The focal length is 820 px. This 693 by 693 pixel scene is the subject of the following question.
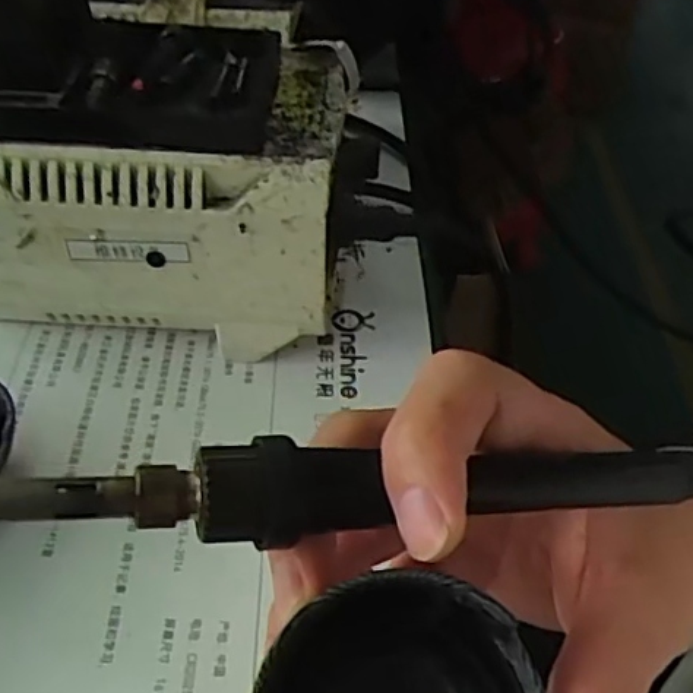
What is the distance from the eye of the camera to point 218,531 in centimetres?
16.6

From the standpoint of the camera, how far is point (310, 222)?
287mm

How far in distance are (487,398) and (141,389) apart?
7.06 inches

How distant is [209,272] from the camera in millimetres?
301

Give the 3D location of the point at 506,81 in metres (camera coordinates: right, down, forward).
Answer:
(0.112, -0.186, 0.584)

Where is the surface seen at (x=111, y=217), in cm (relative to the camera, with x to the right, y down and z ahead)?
(-8.2, -4.5, 28.7)

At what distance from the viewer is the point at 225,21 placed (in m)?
0.365

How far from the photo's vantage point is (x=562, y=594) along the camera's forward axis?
0.208m

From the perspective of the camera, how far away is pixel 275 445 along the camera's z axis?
0.575 feet

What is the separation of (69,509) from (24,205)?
0.161 meters

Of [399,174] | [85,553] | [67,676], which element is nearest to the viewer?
[67,676]

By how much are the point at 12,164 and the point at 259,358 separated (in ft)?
0.383

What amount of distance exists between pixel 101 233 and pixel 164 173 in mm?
32

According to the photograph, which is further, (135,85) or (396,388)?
(396,388)

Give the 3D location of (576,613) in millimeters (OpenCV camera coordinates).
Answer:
(57, 66, 199)

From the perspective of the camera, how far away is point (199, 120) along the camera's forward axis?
0.287 m

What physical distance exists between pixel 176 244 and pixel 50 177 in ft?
0.155

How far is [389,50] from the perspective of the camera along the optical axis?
1.737 ft

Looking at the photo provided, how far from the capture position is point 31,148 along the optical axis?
281 mm

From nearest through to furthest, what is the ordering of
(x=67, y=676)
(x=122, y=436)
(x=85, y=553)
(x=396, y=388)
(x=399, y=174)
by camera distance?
(x=67, y=676)
(x=85, y=553)
(x=122, y=436)
(x=396, y=388)
(x=399, y=174)

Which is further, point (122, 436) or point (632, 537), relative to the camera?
point (122, 436)

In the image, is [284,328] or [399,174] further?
[399,174]

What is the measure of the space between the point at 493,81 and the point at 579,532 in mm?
443
